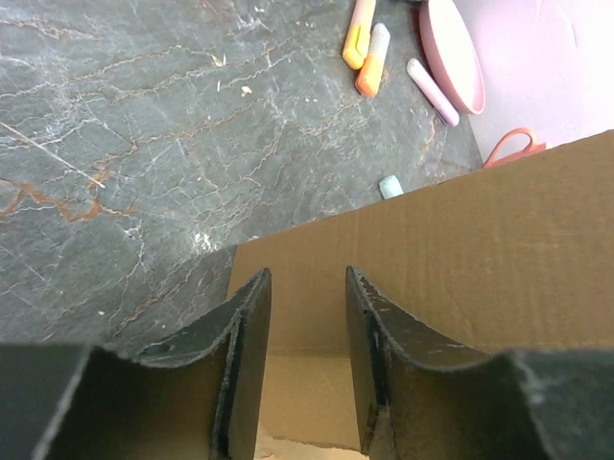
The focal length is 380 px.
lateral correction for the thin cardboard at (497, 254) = right
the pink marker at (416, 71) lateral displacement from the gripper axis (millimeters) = right 133
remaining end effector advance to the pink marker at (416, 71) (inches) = 15
